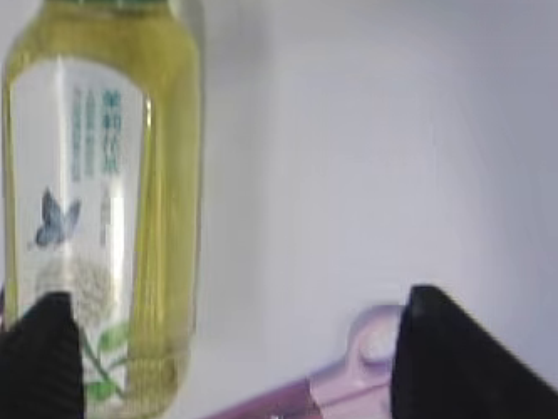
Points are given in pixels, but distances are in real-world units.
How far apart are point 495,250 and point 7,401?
251 millimetres

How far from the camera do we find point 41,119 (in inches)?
9.87

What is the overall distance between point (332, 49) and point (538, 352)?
139 mm

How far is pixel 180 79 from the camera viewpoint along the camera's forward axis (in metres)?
0.26

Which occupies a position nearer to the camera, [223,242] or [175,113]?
[175,113]

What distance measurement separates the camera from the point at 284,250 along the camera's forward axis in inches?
12.66

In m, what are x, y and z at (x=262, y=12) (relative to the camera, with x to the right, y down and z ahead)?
(-0.006, -0.072, 0.294)

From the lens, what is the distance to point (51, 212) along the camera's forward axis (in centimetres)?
25.9

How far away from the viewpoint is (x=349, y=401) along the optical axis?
33.1cm

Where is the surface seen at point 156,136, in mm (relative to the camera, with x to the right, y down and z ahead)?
(-38, -23, 255)

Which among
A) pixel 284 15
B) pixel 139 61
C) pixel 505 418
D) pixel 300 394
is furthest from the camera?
pixel 300 394

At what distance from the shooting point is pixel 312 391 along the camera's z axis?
0.33 meters

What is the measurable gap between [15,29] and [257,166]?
10.6cm

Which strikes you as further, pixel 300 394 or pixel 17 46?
pixel 300 394

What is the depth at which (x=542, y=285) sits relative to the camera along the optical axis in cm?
31.5

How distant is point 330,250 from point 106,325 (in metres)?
0.09

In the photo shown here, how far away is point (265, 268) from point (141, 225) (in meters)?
0.08

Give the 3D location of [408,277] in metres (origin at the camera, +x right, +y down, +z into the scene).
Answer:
(0.049, 0.026, 0.319)

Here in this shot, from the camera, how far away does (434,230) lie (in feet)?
1.03

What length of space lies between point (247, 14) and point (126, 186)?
0.08 meters

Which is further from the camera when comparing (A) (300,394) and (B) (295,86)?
(A) (300,394)

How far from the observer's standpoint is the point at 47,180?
25.6 cm

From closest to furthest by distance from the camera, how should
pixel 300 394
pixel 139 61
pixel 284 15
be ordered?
pixel 139 61 < pixel 284 15 < pixel 300 394
